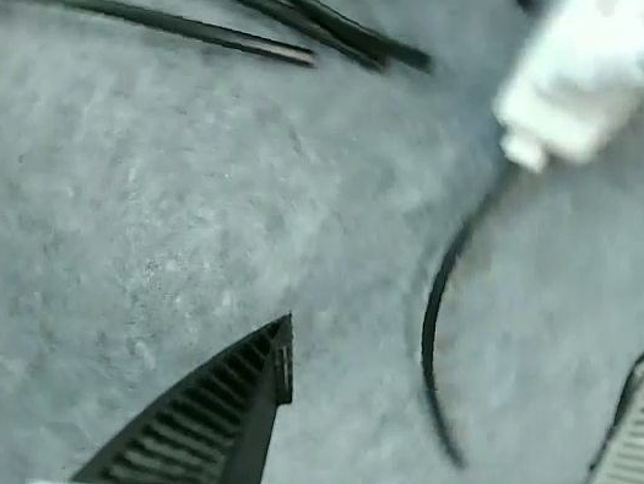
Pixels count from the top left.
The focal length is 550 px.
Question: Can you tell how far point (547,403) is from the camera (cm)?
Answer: 19.4

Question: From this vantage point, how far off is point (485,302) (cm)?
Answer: 18.9

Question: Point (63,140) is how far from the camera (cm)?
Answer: 19.6

